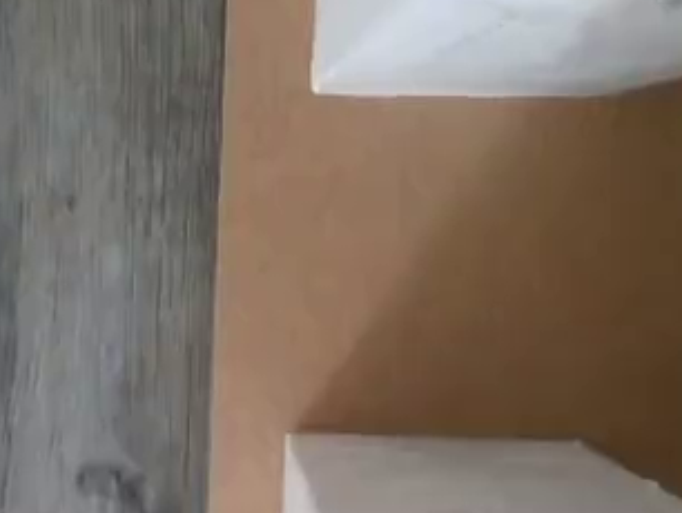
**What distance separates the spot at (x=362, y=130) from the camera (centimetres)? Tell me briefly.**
The camera sees the spot at (x=362, y=130) at a depth of 29.2 centimetres.

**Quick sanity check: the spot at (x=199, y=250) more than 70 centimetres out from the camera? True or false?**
false

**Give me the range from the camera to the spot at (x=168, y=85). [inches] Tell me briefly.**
The distance from the camera to the spot at (x=168, y=85) is 14.0 inches.

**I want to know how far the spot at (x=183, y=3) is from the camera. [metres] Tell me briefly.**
The range from the camera to the spot at (x=183, y=3) is 0.356 metres.

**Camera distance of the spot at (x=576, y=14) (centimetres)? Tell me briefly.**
The spot at (x=576, y=14) has a depth from the camera of 14.8 centimetres.

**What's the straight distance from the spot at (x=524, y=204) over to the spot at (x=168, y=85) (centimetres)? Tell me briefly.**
Between the spot at (x=524, y=204) and the spot at (x=168, y=85), the distance is 11.2 centimetres.

